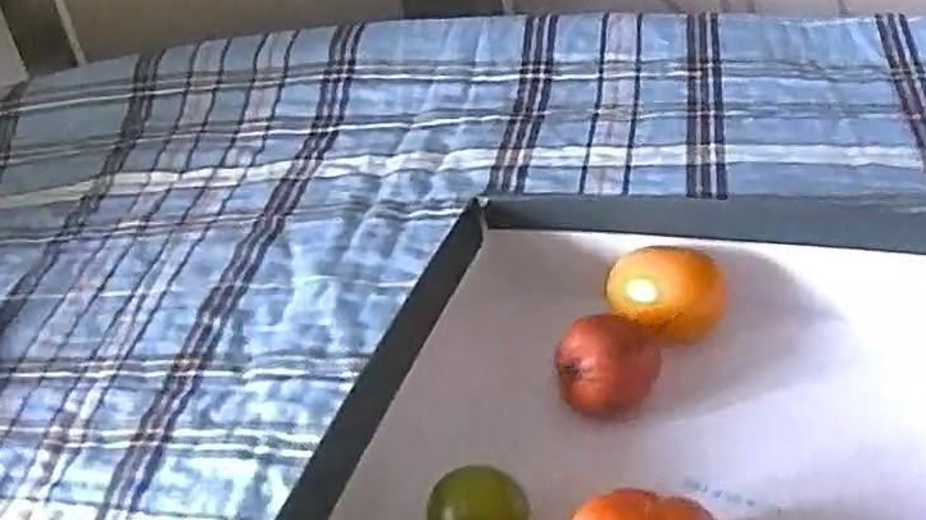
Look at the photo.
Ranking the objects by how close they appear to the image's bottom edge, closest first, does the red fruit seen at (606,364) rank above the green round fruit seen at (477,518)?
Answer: no
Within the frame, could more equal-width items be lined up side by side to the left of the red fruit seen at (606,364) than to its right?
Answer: yes
